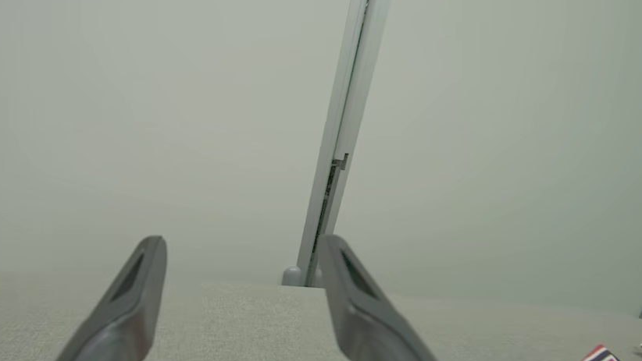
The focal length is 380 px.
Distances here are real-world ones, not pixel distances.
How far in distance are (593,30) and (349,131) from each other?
50.5 cm

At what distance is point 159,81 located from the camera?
649mm

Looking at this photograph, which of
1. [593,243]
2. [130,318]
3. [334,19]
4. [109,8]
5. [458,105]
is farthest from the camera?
[593,243]

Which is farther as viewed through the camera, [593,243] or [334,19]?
[593,243]

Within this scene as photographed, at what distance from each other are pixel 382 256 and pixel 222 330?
0.566 m

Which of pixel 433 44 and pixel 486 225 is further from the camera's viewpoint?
pixel 486 225

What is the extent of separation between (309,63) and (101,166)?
0.431m

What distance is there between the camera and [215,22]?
648 mm

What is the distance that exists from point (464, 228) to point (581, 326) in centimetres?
34.6

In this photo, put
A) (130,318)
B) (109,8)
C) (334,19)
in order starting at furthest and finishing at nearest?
1. (334,19)
2. (109,8)
3. (130,318)

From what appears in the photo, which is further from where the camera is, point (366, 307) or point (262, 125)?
point (262, 125)

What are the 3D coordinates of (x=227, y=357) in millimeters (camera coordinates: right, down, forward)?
(-80, 155, 321)

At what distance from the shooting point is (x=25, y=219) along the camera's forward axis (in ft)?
2.129

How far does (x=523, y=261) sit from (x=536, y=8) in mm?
543

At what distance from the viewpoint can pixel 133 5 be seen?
60.5 cm

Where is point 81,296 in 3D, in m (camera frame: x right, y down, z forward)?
(-0.253, 0.124, 0.367)

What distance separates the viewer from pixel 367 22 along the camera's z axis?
28.46 inches

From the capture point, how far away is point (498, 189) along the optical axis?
89.4 cm

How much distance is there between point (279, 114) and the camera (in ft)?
2.377

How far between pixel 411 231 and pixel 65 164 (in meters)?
0.715

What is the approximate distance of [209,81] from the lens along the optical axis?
0.673 metres

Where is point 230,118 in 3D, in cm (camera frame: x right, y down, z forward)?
(-16.8, -11.6, 70.1)

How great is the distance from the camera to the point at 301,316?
0.415m
